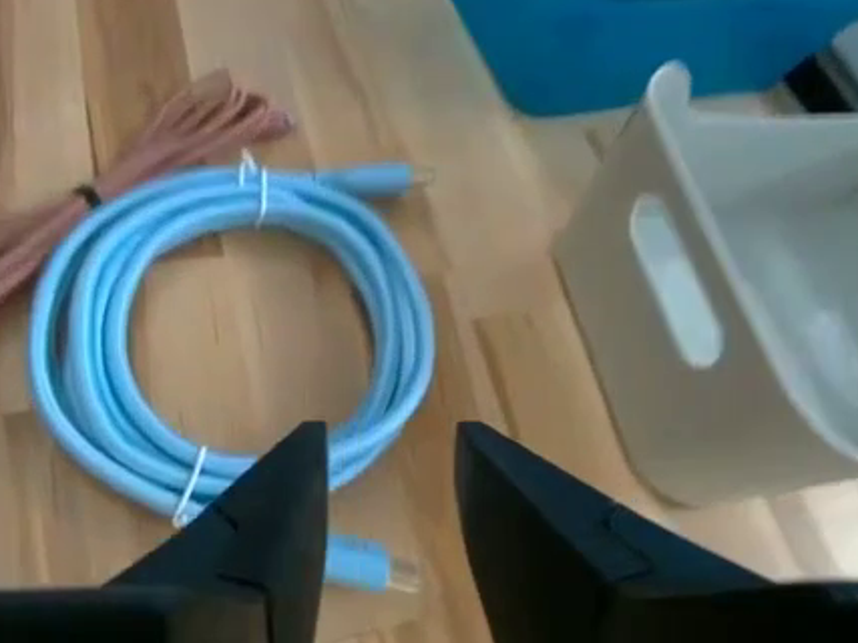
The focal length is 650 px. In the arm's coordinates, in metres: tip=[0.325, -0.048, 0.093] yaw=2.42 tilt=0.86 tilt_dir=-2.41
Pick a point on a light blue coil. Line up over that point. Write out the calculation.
Light blue coil: at (77, 334)
Spot straight below the gripper: (324, 555)
Offset right in the picture ≈ -0.080 m
Offset up in the picture ≈ 0.059 m
Picture right, in the arm's axes = (cos(yaw), sin(yaw)) = (cos(2.42), sin(2.42)) = (-0.751, 0.661)
Picture up, in the arm's axes = (-sin(yaw), cos(yaw)) = (-0.661, -0.751)
Move = offset right * picture right + offset up * picture up = -0.080 * (-0.751, 0.661) + 0.059 * (-0.661, -0.751) = (0.021, -0.097) m
Goal = tip + move = (0.325, -0.048) + (0.021, -0.097) = (0.346, -0.145) m
Length of the move = sqrt(0.021^2 + (-0.097)^2) = 0.099 m
Already lined up (within 0.02 m)? 0.099 >= 0.02, so no
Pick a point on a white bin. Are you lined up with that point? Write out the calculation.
White bin: at (808, 316)
Spot straight below the gripper: (324, 555)
Offset right in the picture ≈ 0.206 m
Offset up in the picture ≈ 0.102 m
Picture right, in the arm's axes = (cos(yaw), sin(yaw)) = (cos(2.42), sin(2.42)) = (-0.751, 0.661)
Picture up, in the arm's axes = (-sin(yaw), cos(yaw)) = (-0.661, -0.751)
Move = offset right * picture right + offset up * picture up = 0.206 * (-0.751, 0.661) + 0.102 * (-0.661, -0.751) = (-0.222, 0.060) m
Goal = tip + move = (0.325, -0.048) + (-0.222, 0.060) = (0.103, 0.012) m
Length of the move = sqrt((-0.222)^2 + 0.060^2) = 0.230 m
Lined up (within 0.02 m)? 0.230 >= 0.02, so no
